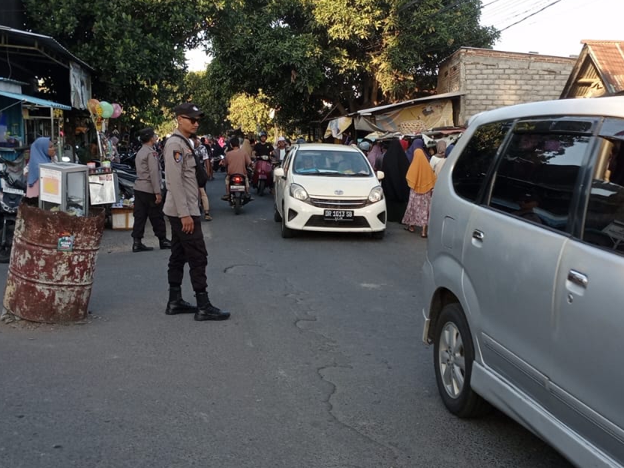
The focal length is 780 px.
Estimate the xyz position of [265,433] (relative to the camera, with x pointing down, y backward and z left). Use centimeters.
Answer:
(117, -455, 27)

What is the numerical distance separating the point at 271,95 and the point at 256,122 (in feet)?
84.5

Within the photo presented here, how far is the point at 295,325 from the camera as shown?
737 centimetres

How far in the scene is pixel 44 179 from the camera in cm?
775

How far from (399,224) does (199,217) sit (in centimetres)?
1011

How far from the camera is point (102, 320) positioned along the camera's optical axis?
7.50 metres

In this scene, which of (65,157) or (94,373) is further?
(65,157)

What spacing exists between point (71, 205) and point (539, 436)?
18.2ft

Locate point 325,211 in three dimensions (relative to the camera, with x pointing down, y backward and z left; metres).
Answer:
(-0.37, -13.24, -0.22)

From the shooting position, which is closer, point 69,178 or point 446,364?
point 446,364

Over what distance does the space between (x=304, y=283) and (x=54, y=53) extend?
1064 centimetres

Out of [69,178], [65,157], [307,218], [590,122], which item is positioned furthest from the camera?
[65,157]

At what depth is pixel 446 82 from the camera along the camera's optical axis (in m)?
25.1

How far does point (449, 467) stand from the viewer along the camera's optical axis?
4103 millimetres

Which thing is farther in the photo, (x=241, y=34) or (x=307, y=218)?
(x=241, y=34)

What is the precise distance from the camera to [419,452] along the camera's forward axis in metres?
4.31

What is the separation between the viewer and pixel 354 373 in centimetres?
581

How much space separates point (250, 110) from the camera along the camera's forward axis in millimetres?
50000

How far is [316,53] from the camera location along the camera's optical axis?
25810 mm

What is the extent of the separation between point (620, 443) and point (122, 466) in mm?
2469

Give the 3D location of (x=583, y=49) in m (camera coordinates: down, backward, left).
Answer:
(-4.43, -18.88, -6.54)

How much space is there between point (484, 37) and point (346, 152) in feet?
51.1

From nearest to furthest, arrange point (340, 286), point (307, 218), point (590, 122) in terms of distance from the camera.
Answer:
1. point (590, 122)
2. point (340, 286)
3. point (307, 218)
